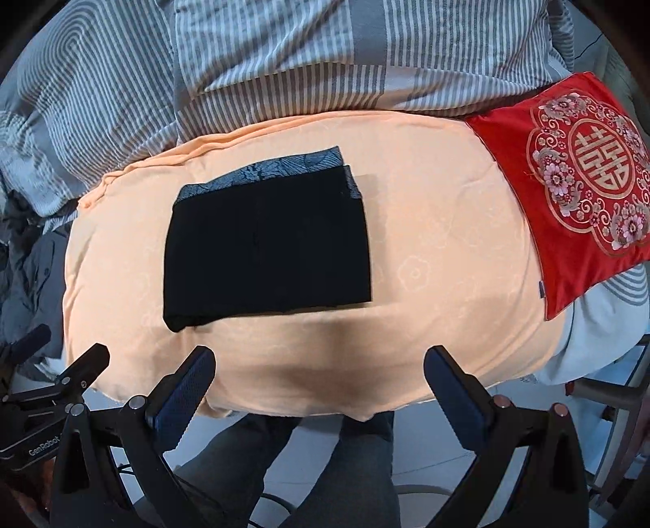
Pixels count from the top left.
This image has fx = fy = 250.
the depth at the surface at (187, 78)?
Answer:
Roughly 26.5 centimetres.
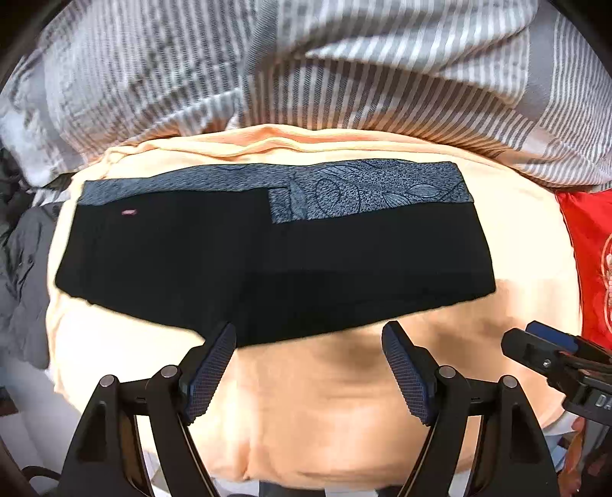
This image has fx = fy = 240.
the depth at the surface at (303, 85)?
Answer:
Roughly 20.6 centimetres.
